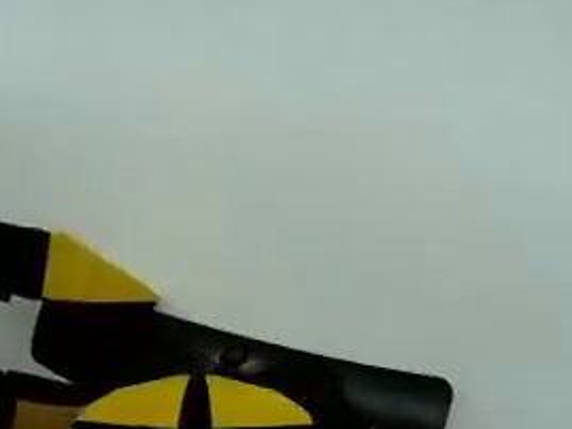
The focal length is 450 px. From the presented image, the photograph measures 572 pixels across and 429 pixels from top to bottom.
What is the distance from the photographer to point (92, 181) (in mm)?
180

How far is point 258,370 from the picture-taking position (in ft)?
0.430

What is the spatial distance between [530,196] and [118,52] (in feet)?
0.596

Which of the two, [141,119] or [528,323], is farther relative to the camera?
[141,119]

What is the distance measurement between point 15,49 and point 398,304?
0.799ft

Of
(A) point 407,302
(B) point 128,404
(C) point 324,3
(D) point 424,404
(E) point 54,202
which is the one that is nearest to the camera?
(B) point 128,404

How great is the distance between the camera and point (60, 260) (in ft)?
0.386

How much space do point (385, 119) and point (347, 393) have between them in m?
0.087

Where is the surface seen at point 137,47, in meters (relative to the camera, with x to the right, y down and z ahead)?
(-0.066, -0.076, 0.185)

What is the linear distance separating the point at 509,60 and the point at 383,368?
0.108 metres

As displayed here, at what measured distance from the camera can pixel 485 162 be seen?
135mm

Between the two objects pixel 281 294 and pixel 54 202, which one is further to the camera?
pixel 54 202

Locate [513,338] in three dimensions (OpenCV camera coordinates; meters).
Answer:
(0.073, 0.040, 0.124)

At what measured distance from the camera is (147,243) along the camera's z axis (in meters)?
0.167

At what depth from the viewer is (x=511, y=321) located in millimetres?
125

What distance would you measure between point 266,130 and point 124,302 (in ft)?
0.256

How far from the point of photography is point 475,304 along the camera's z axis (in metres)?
0.130

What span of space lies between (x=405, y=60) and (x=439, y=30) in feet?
0.058

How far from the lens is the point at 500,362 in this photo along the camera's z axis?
0.124 metres

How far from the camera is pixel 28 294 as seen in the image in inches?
4.40

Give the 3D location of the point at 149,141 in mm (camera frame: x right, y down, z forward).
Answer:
(-55, -29, 174)

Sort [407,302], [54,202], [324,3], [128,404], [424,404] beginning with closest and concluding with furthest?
[128,404]
[424,404]
[407,302]
[324,3]
[54,202]

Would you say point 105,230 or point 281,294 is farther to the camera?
point 105,230
